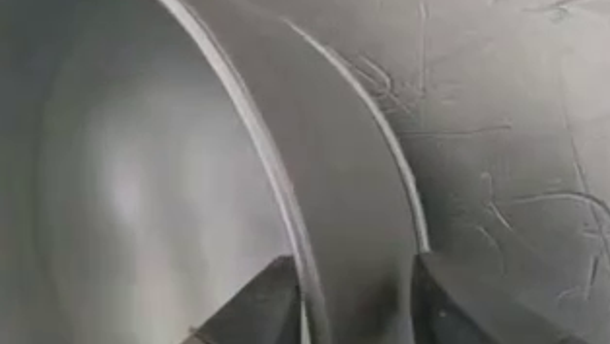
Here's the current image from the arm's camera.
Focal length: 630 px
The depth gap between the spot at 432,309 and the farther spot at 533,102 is 114 millimeters.
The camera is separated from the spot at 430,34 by 218 millimeters.
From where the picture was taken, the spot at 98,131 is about 187 millimeters away.
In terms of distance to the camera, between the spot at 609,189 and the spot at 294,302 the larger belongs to the spot at 609,189.
